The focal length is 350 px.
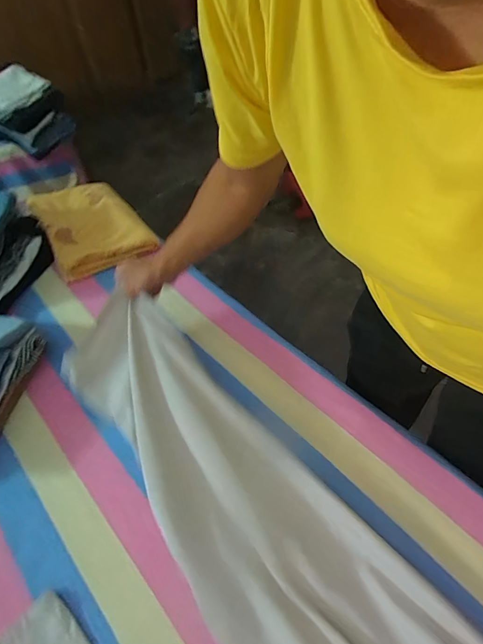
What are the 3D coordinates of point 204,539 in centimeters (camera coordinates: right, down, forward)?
(-4.5, 26.3, 42.8)

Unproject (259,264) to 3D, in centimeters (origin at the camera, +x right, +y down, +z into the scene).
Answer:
(7.3, -23.4, 143.6)

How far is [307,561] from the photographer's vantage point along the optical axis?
434 millimetres

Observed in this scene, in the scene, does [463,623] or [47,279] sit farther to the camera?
[47,279]

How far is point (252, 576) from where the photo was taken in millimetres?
417

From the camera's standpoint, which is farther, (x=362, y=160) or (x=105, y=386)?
(x=105, y=386)

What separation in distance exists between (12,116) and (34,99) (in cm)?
14.8

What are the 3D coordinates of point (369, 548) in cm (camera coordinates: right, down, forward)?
(16.0, 28.3, 43.9)

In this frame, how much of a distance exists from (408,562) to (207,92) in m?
2.737

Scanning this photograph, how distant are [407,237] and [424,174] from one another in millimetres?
45

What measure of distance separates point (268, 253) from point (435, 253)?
4.170 feet

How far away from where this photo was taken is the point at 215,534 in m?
0.434

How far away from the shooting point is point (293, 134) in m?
0.244

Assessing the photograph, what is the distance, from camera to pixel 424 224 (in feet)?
0.669

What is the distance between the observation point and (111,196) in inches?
35.52

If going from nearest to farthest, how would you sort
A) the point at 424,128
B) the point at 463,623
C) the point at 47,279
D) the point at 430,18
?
the point at 430,18 → the point at 424,128 → the point at 463,623 → the point at 47,279

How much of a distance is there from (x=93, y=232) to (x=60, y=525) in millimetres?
581

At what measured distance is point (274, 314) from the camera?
1402 mm

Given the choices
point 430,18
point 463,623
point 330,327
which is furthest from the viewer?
point 330,327

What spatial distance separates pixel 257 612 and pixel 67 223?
0.802 m

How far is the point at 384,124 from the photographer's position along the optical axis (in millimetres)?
189

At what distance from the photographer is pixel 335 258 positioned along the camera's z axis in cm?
148.2

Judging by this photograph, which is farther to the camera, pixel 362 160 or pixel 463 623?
pixel 463 623
